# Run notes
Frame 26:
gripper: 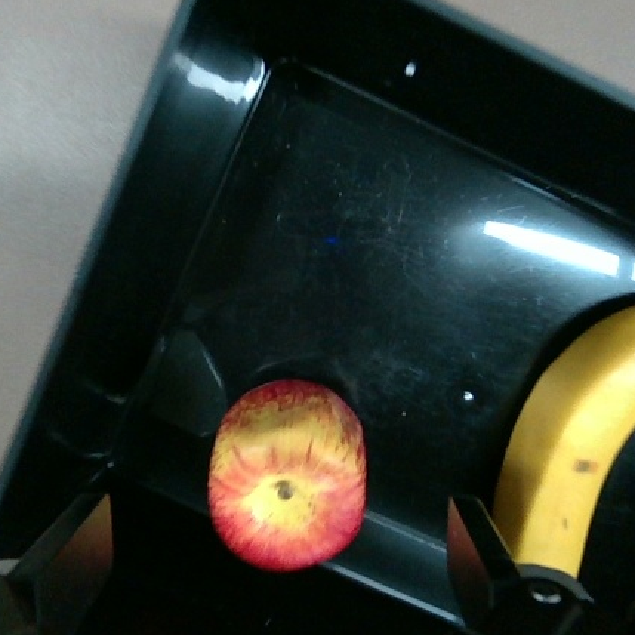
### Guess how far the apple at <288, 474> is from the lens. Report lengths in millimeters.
221 mm

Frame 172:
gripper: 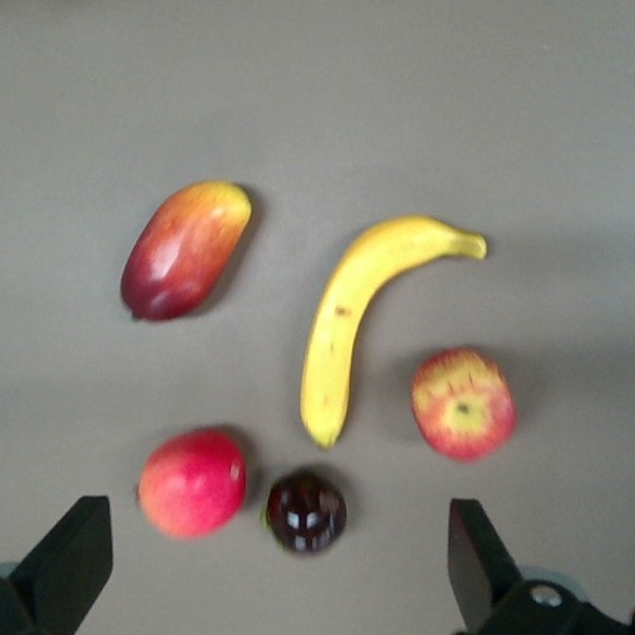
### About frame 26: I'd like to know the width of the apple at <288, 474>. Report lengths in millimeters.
63 mm

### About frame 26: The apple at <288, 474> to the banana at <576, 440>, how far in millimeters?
121 mm

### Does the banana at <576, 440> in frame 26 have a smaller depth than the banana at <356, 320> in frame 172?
yes

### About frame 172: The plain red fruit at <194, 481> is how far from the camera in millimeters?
406 mm

